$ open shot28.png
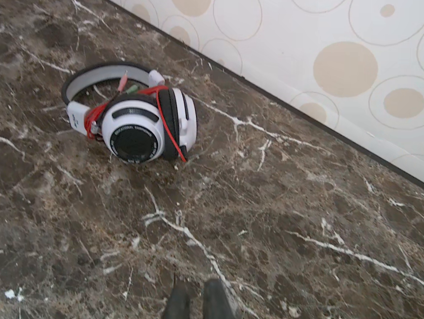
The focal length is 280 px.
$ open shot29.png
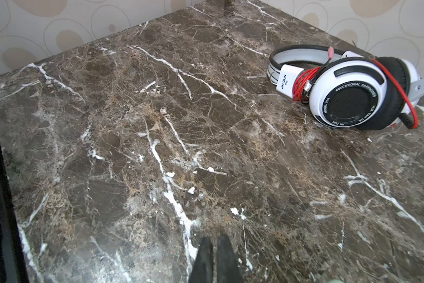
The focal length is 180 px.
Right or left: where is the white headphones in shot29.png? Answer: right
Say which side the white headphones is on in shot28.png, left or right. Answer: left
